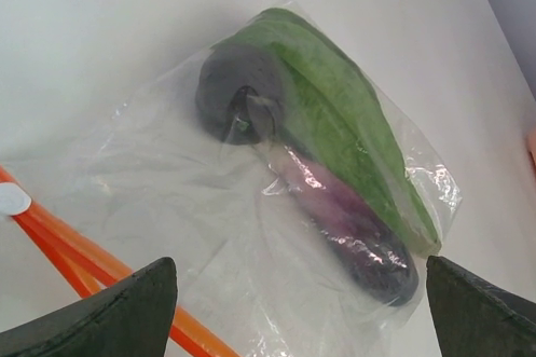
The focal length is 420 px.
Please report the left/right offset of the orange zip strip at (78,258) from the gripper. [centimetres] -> Left 10.0 centimetres.
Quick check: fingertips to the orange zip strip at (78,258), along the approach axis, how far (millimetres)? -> ~24 millimetres.
